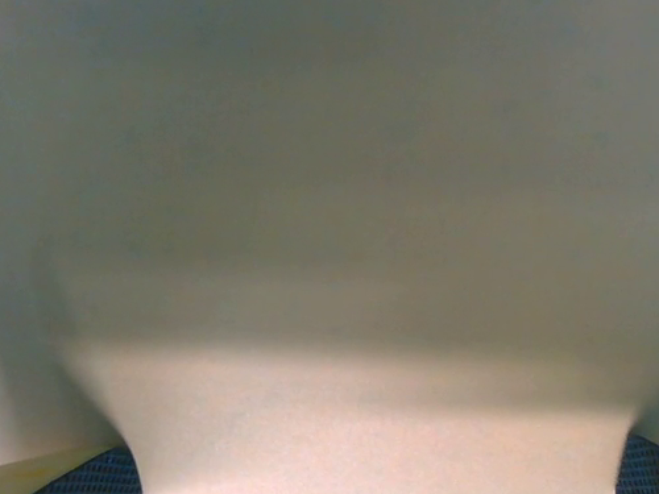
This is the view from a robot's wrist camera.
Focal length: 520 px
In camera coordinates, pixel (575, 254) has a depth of 7.3 cm.
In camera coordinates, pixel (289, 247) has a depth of 7.4 cm.
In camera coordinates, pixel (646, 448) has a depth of 7.9 cm.
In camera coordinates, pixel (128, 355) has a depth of 8.2 cm.
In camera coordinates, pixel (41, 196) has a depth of 7.4 cm.
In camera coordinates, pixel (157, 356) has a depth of 8.2 cm.
